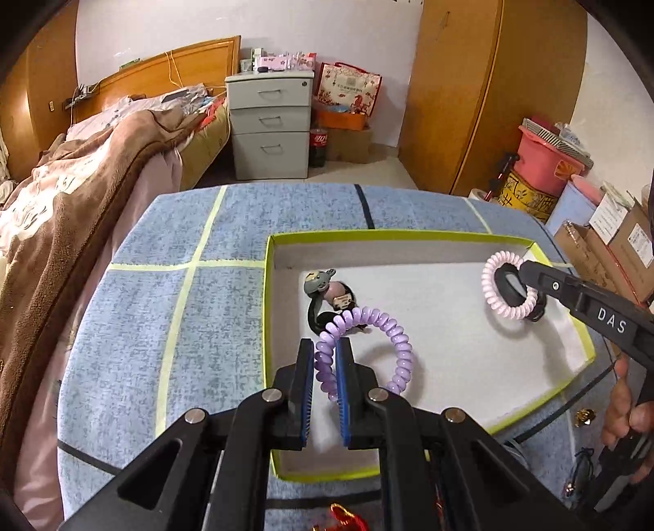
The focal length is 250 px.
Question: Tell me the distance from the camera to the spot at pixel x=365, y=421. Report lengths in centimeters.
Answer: 7.1 centimeters.

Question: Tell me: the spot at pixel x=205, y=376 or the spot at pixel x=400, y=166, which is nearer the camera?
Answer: The nearer one is the spot at pixel x=205, y=376.

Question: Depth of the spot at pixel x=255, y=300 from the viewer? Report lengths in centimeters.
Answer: About 17.1 centimeters from the camera.

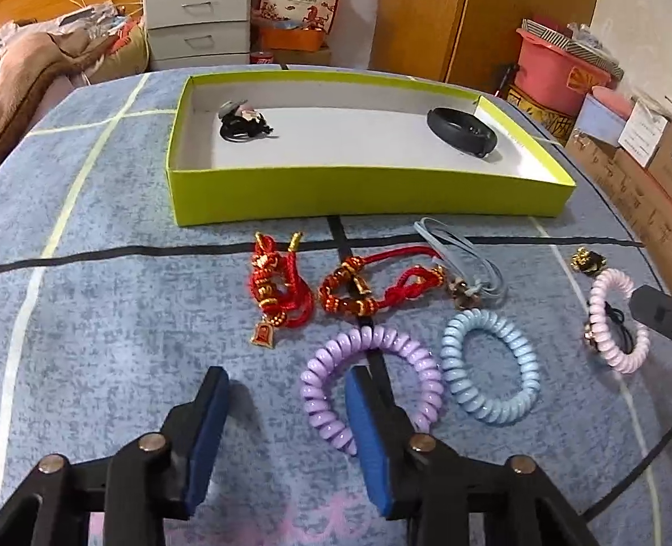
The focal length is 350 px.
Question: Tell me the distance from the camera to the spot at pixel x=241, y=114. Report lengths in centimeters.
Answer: 22.3 centimeters.

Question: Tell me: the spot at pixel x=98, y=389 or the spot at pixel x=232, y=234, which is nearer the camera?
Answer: The nearer one is the spot at pixel x=98, y=389.

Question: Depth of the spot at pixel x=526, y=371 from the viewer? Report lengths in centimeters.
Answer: About 13.6 centimeters from the camera.

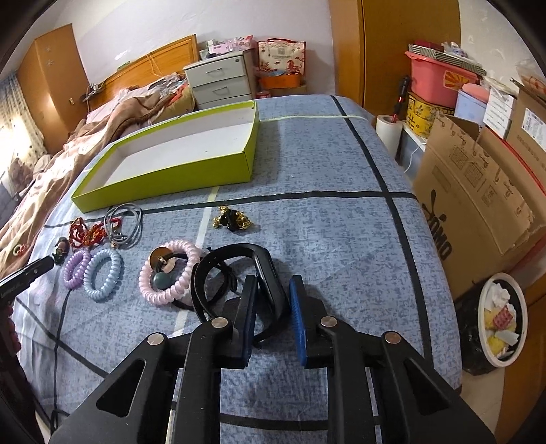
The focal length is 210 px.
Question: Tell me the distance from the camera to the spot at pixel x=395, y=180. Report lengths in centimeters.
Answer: 16.7 centimeters.

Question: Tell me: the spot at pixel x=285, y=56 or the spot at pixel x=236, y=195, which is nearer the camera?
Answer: The nearer one is the spot at pixel x=236, y=195.

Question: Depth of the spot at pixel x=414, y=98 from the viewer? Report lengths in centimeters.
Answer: About 61.9 centimeters from the camera.

